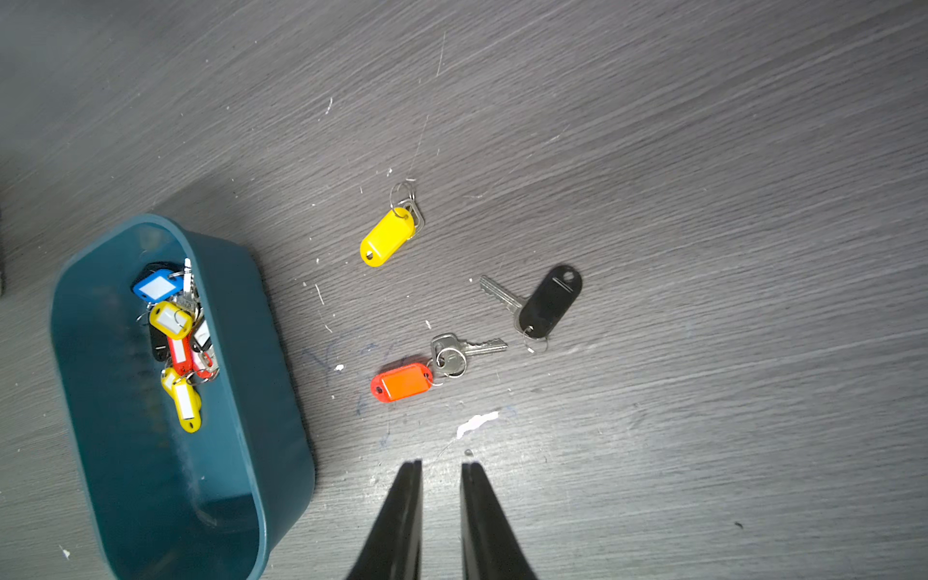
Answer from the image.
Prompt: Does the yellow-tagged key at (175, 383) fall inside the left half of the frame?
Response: Yes

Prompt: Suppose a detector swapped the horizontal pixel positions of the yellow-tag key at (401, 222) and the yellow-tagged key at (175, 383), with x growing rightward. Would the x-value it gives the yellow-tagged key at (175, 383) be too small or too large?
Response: Too large

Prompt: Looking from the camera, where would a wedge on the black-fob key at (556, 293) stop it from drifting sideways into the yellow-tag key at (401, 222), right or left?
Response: Left

